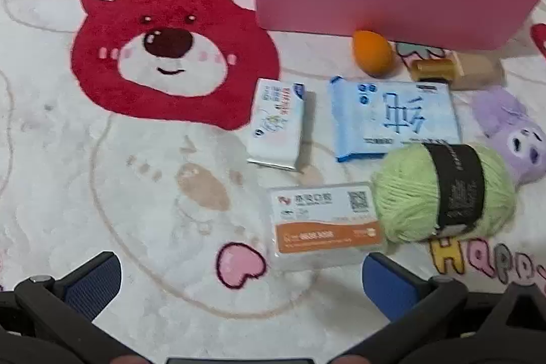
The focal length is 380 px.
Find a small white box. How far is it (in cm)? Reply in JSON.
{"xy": [277, 124], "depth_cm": 32.0}
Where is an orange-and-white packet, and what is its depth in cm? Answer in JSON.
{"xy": [325, 228], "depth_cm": 26.7}
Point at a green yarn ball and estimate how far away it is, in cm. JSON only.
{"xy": [444, 192], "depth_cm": 23.6}
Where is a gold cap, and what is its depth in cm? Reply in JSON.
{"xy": [433, 69], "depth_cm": 33.5}
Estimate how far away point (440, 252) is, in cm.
28.6
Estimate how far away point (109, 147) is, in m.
0.336
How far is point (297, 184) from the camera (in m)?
0.316
